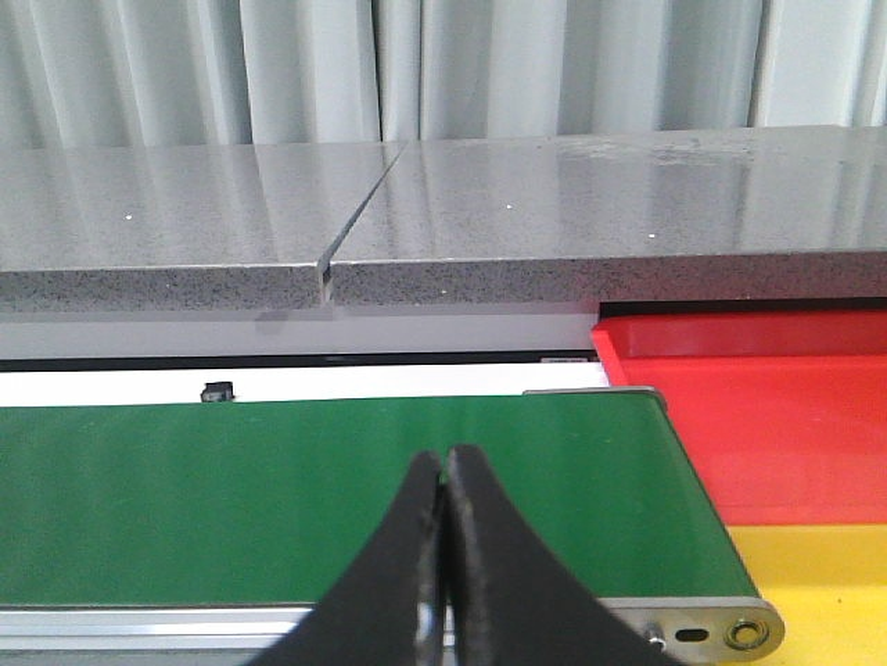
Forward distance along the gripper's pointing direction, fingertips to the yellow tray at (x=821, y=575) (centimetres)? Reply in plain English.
The forward offset of the yellow tray at (x=821, y=575) from the gripper's fingertips along the approach axis is 17.6 centimetres.
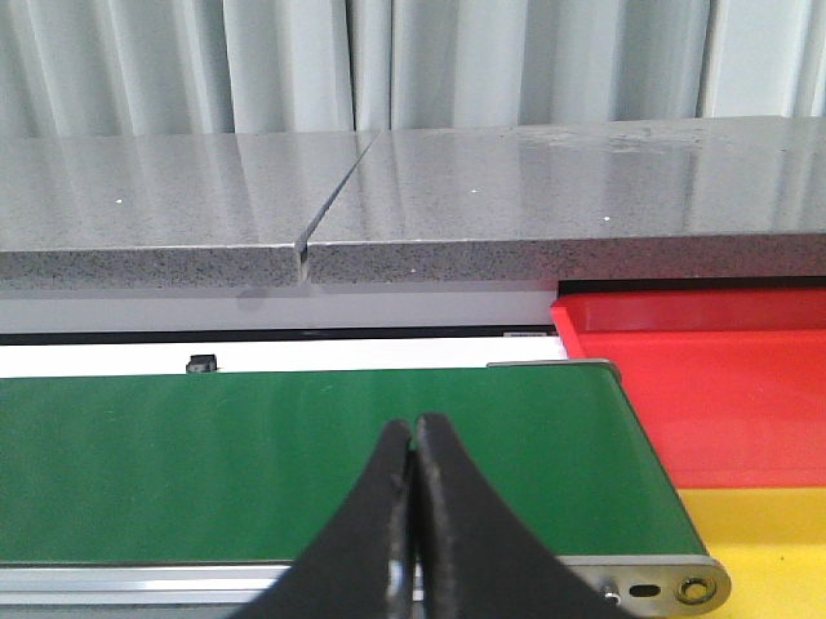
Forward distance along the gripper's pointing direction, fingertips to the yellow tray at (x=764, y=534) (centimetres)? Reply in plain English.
The forward offset of the yellow tray at (x=764, y=534) from the gripper's fingertips along the approach axis is 17.5 centimetres.
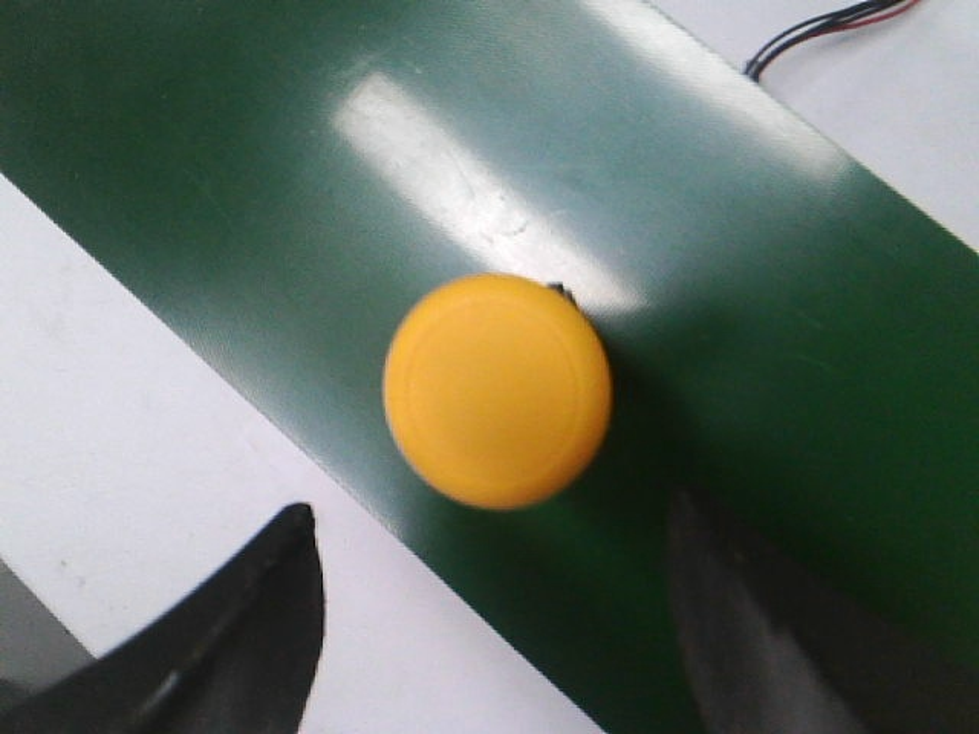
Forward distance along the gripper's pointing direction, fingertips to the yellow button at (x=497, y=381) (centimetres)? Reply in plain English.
The forward offset of the yellow button at (x=497, y=381) from the gripper's fingertips along the approach axis is 1.3 centimetres.
